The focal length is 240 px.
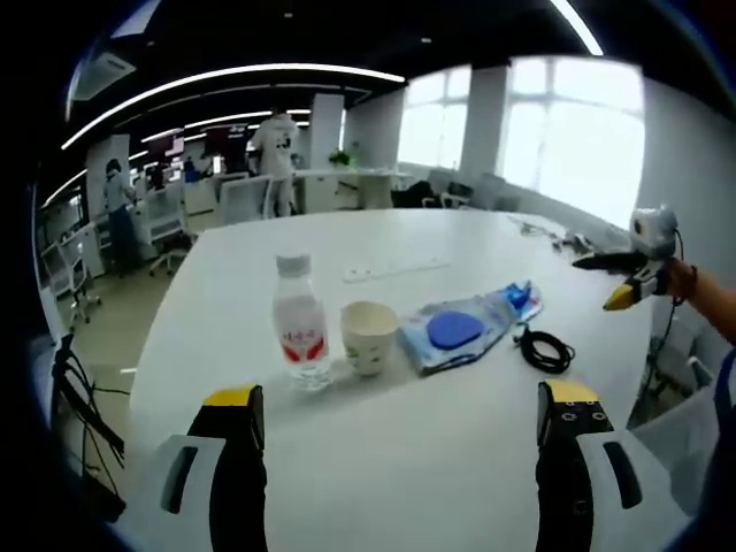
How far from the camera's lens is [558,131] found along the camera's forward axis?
172.0 centimetres

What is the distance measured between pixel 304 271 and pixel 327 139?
6.021 m

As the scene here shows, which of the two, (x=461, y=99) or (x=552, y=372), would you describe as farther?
(x=461, y=99)

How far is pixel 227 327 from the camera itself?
348 mm

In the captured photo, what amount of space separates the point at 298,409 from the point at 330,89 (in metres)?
6.082

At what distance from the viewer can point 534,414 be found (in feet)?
0.839

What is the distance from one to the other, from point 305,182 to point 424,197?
1539 mm

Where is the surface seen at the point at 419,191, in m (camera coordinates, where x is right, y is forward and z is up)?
(0.318, 2.677, 1.059)

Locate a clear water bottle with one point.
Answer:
(301,322)

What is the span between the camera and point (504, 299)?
1.481 feet

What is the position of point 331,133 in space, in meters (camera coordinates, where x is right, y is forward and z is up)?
(-1.430, 4.934, 3.564)

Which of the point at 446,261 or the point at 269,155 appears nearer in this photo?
the point at 446,261

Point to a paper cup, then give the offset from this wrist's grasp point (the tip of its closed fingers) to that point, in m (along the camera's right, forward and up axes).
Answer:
(369, 336), offset (-0.022, 0.144, -0.009)

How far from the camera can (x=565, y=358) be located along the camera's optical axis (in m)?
0.336

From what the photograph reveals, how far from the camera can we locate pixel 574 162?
1696mm

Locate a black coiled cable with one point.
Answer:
(545, 349)

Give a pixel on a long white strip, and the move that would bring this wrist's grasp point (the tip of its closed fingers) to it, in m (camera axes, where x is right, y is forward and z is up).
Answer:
[395, 270], offset (0.011, 0.462, 0.080)

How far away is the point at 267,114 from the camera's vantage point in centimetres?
421.2

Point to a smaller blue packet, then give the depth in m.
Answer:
(520, 299), 0.477 m

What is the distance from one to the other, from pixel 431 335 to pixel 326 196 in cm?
315.6

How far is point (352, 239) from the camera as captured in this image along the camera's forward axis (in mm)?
749

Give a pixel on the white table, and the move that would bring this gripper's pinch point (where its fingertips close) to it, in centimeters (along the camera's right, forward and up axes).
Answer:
(380, 460), offset (-1.0, 8.2, -13.4)

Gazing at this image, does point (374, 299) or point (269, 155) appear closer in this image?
point (374, 299)
